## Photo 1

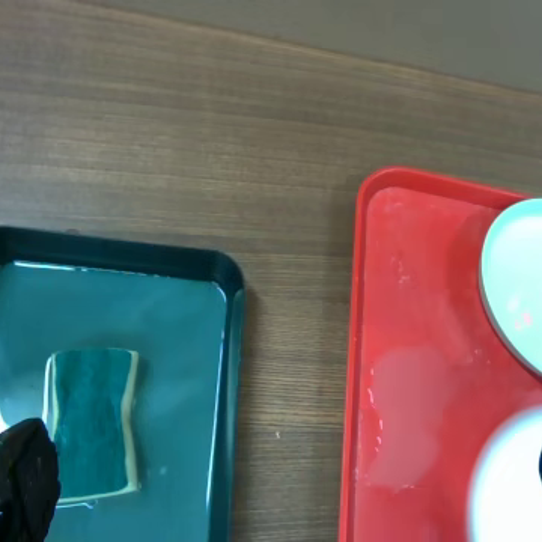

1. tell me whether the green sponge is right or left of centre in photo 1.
Left.
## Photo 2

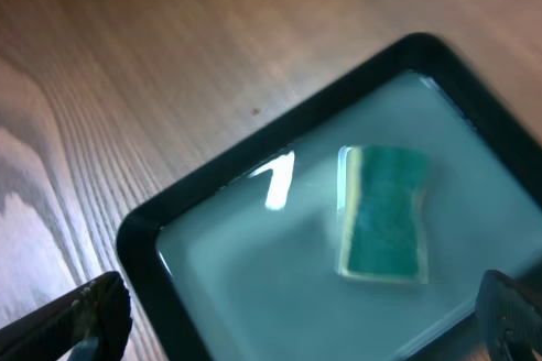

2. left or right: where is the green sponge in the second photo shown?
Right.
